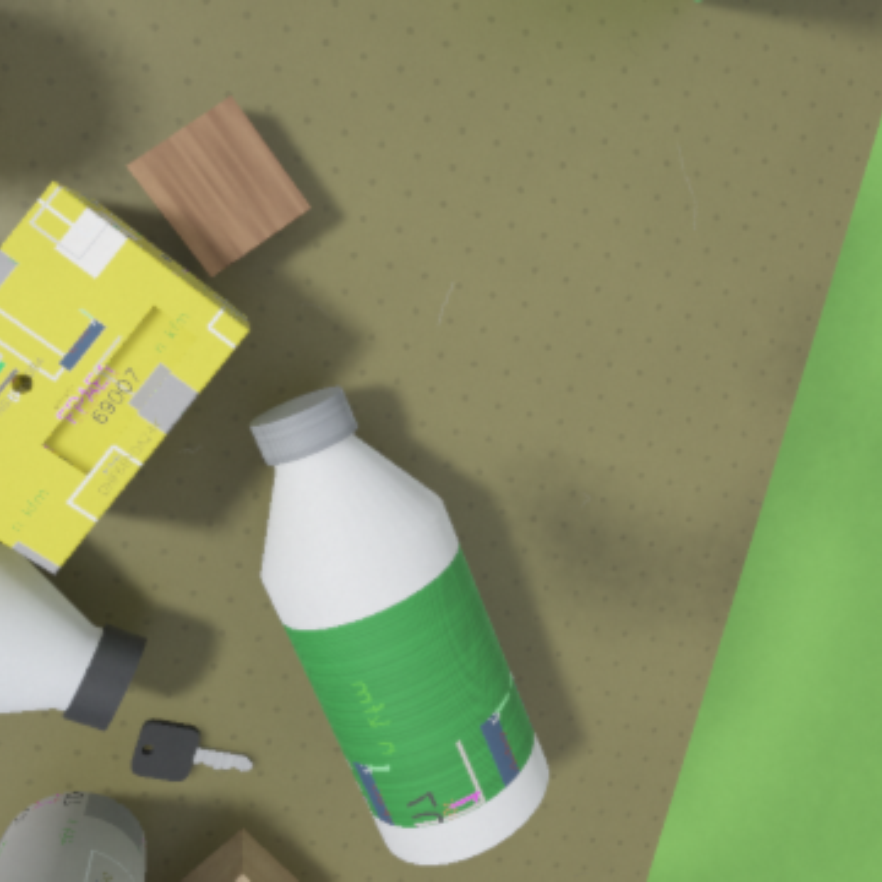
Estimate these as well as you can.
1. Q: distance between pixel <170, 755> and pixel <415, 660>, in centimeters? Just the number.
10.8
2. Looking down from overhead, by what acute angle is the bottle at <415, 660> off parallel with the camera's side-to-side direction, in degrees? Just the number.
69
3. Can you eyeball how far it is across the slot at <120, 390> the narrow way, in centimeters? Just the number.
1.3
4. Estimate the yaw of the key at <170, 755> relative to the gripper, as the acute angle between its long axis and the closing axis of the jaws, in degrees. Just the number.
22
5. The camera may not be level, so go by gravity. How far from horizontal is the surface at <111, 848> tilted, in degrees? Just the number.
86
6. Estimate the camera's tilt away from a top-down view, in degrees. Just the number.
16
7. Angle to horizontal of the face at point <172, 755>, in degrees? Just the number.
0
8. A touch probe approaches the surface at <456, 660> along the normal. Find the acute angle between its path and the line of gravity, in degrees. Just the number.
28
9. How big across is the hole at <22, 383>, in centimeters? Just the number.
0.5
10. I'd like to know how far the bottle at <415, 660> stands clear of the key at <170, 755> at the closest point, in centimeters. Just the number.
3.9
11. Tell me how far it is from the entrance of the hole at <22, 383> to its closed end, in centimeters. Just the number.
0.9
